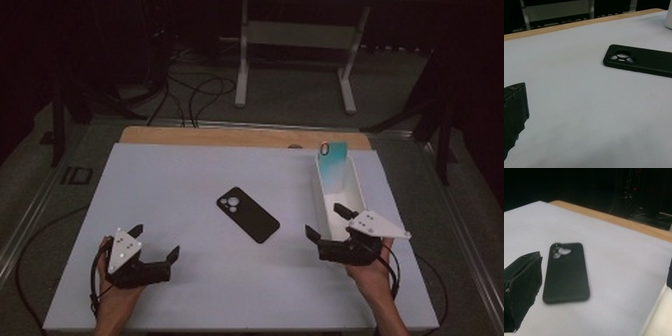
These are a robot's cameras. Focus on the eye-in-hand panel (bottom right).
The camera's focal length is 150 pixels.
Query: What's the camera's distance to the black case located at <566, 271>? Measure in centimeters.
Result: 29.2 centimeters from the camera.
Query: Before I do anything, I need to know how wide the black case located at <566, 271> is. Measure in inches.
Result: About 3.0 inches, judging by the image.
